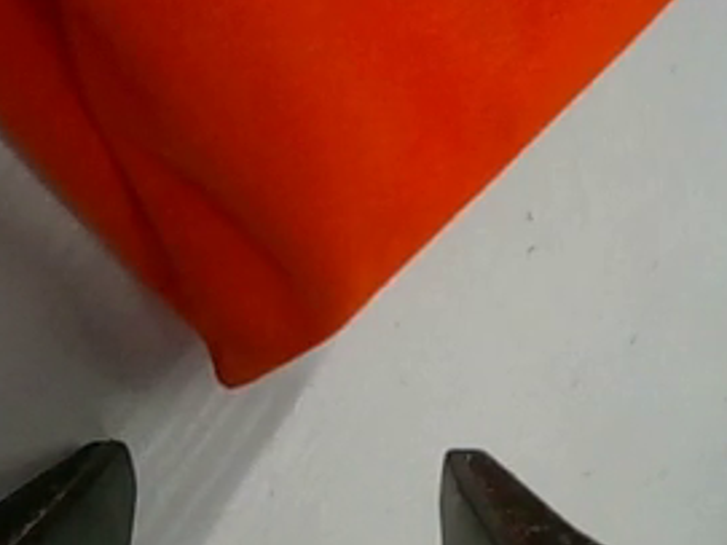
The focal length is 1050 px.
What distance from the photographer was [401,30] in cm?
12.2

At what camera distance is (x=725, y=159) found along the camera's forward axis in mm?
267

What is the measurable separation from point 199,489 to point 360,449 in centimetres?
3.9

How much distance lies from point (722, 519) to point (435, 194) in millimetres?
304

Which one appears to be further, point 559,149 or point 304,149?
point 559,149

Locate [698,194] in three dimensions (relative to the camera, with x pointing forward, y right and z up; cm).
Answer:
(26.2, 8.2, 1.9)

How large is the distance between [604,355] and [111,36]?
0.18 metres

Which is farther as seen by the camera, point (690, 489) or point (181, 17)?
point (690, 489)

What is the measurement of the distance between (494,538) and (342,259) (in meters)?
0.04

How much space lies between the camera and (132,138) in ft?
0.39

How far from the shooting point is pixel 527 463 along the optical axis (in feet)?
0.81

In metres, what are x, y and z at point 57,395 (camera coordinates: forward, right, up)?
(0.136, -0.040, -0.016)

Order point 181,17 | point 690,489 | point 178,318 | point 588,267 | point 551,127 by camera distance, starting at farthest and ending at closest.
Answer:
point 690,489 > point 588,267 > point 551,127 > point 178,318 > point 181,17

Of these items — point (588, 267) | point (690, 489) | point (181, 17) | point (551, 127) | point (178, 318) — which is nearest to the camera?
point (181, 17)

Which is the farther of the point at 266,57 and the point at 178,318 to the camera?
the point at 178,318

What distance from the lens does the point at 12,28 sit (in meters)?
0.11

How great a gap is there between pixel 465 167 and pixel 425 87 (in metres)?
0.01

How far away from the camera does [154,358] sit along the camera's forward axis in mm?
146

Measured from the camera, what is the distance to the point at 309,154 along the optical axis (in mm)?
120

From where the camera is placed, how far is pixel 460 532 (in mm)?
133

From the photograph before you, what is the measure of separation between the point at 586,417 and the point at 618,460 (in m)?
0.04

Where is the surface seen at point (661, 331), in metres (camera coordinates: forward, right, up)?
(0.279, 0.078, -0.016)

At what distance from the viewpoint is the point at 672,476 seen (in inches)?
12.96
